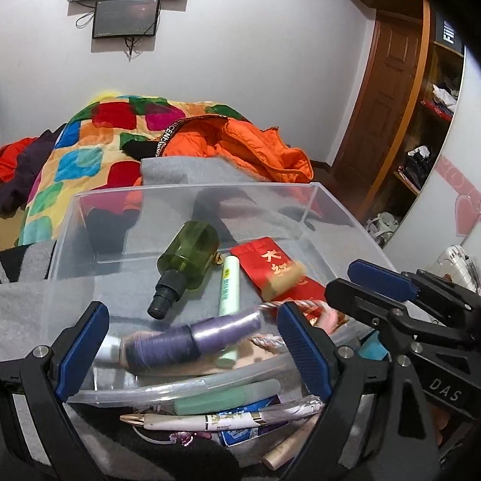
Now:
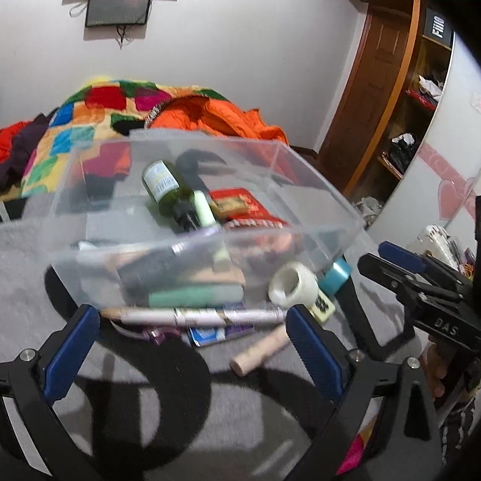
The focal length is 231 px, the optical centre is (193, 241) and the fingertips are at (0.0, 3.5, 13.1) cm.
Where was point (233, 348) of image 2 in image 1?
[265, 444]
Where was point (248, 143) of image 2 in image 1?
[283, 188]
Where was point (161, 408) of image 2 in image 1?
out of view
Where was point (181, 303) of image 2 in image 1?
[212, 409]
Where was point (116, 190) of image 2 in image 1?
[127, 241]
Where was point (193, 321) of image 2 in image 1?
[226, 427]
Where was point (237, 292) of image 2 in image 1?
[272, 387]
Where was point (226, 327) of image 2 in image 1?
[260, 427]
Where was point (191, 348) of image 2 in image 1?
[220, 446]
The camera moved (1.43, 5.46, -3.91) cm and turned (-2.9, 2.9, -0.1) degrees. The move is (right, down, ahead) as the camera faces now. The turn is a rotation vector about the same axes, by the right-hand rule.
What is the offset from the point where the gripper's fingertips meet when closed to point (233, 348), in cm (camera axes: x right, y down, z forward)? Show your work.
Same point in image 1: (265, 444)
Lens distortion: too large to triangulate
Estimated depth ~ 15.8 cm
Right of the camera ~ 3.0 cm
Down from the camera ~ 8.1 cm
From the fingertips = (right, down, depth) - fingertips = (3.0, 8.1, 15.8) - (0.0, 3.5, 13.1) = (3.0, 4.6, 2.7) cm
Would closing now pinch that exact spot? no
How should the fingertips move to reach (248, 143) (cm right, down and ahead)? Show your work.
Same point in image 1: (283, 188)
Lens distortion: too large to triangulate
Estimated depth ~ 26.2 cm
Right of the camera ~ 6.9 cm
Down from the camera ~ -12.2 cm
From the fingertips = (right, down, depth) - fingertips = (6.9, -12.2, 26.2) - (0.0, 3.5, 13.1) = (6.9, -15.7, 13.1) cm
Would closing now pinch that exact spot? no
